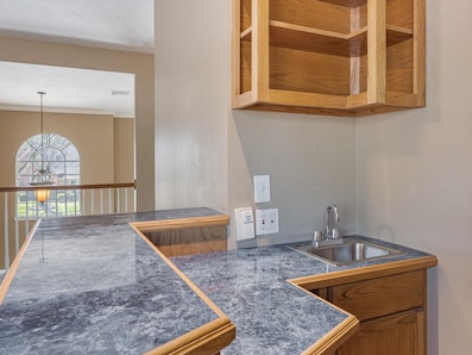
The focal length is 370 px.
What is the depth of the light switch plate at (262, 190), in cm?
167.5
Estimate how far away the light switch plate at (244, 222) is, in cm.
162.0
